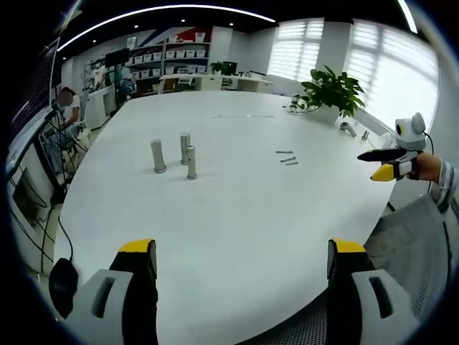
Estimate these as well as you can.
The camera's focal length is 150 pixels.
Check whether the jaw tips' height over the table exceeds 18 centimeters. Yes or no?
no
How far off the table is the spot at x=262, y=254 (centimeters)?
0.0 centimeters
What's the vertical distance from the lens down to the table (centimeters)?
19.0 centimeters
